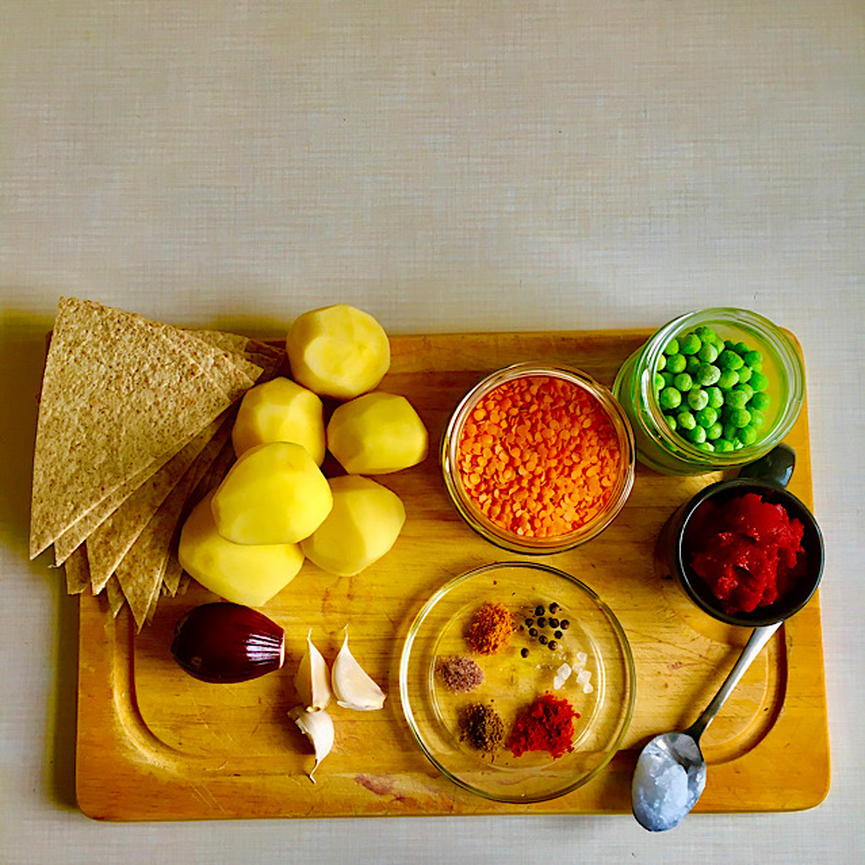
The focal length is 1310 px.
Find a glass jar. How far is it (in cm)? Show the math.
Location: (471, 505)
Opposite edges: (444, 481), (632, 441)
Apparent span = √((632 − 444)² + (481 − 441)²) = 192 px
Real span ≈ 8.8 cm
Distance = focal length × real span ÷ apparent span = 1310 × 8.8 ÷ 192 = 60.0 cm
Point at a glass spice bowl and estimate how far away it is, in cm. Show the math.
Location: (519, 681)
Opposite edges: (429, 600), (608, 760)
Apparent span = √((608 − 429)² + (760 − 600)²) = 240 px
Real span ≈ 11.7 cm
Distance = focal length × real span ÷ apparent span = 1310 × 11.7 ÷ 240 = 63.9 cm
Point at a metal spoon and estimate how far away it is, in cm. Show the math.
Location: (682, 757)
Opposite edges: (642, 825), (777, 622)
Apparent span = √((777 − 642)² + (825 − 622)²) = 244 px
Real span ≈ 11.6 cm
Distance = focal length × real span ÷ apparent span = 1310 × 11.6 ÷ 244 = 62.3 cm
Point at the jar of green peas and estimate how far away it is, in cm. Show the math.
Location: (711, 391)
Opposite edges: (632, 427), (797, 352)
Apparent span = √((797 − 632)² + (427 − 352)²) = 181 px
Real span ≈ 8.2 cm
Distance = focal length × real span ÷ apparent span = 1310 × 8.2 ÷ 181 = 59.3 cm
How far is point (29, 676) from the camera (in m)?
0.654
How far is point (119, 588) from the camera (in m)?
0.625
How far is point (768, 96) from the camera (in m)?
0.686
